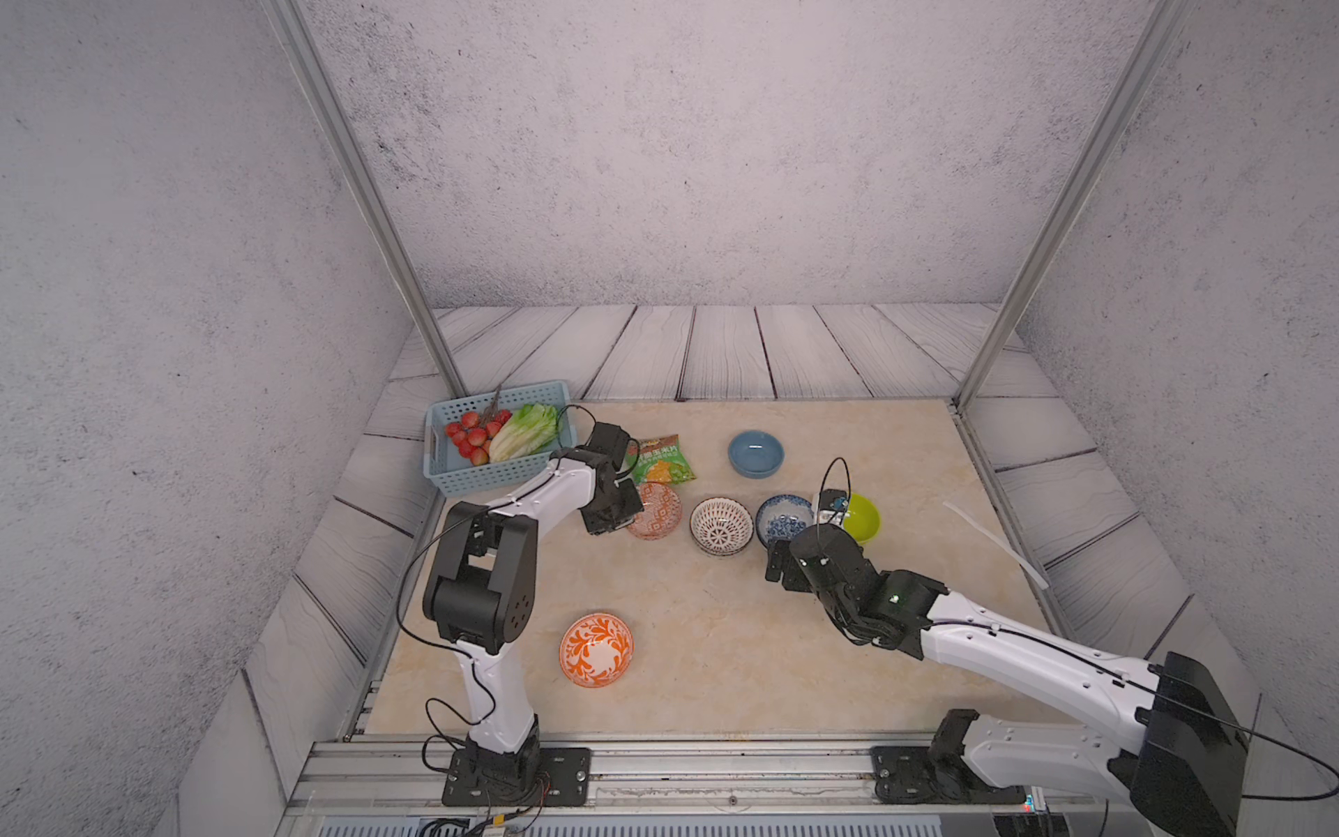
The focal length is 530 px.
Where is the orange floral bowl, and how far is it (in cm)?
(596, 650), 85.4 cm
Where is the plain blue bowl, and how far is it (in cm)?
(755, 454), 111.3 cm
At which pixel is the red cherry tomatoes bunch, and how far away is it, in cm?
(471, 436), 112.2 cm
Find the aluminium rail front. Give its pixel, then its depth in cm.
(623, 775), 76.0 cm
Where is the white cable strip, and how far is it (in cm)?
(1025, 568), 96.6 cm
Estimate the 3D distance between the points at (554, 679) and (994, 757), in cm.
60.8
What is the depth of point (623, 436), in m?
0.840
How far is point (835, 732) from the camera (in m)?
0.801
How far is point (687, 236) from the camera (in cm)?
97.2
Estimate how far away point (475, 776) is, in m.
0.683
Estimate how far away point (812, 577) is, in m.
0.617
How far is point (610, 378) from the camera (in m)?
1.228
